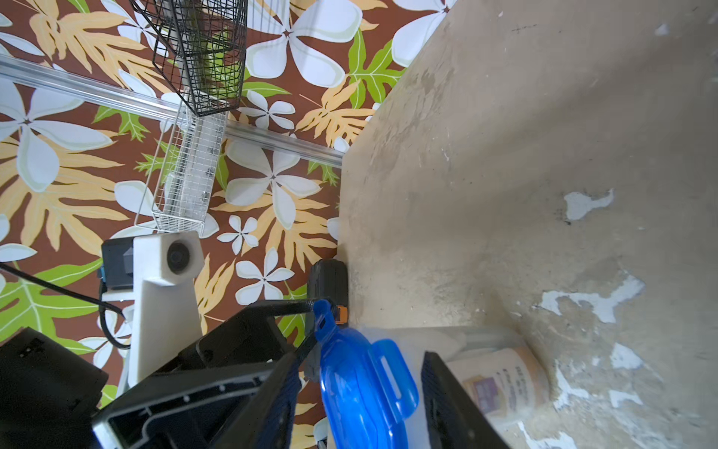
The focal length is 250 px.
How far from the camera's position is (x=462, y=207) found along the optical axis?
0.30 m

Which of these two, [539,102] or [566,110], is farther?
[539,102]

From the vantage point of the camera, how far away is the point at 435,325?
0.32 metres

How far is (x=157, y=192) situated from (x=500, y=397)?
2.442ft

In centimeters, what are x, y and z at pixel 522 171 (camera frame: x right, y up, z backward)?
(15.7, 4.6, -23.9)

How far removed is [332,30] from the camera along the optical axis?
448 millimetres

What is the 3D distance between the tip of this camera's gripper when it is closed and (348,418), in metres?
0.09

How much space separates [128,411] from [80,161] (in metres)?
0.71

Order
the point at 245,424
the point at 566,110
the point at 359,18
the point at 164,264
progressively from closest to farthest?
the point at 245,424 → the point at 164,264 → the point at 566,110 → the point at 359,18

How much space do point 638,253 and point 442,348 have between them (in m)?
0.14

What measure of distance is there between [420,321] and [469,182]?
180mm

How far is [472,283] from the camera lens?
273 mm

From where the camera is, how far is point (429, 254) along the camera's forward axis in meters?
0.34

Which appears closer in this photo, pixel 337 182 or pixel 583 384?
pixel 583 384

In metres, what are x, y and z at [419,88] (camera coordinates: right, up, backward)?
(0.105, 0.214, -0.427)

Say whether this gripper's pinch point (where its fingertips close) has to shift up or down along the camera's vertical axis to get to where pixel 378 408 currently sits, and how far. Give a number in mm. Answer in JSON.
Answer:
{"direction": "down", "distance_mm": 45}

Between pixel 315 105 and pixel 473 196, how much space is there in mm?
480

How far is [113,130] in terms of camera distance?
597 millimetres

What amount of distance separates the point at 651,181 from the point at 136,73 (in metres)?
0.83

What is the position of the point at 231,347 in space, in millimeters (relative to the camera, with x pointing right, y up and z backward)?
(-92, -84, -183)

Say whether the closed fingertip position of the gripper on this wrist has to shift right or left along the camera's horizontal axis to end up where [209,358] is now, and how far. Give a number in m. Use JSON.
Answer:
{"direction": "left", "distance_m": 0.099}

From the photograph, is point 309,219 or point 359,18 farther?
point 309,219

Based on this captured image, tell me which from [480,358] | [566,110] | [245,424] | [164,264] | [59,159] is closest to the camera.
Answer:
[245,424]

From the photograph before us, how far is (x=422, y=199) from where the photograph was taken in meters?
0.37

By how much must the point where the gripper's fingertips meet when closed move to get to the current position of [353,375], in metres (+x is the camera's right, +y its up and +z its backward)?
(-0.003, -0.036, -0.060)

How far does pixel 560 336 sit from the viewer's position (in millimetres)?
193

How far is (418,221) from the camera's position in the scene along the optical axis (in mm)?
378
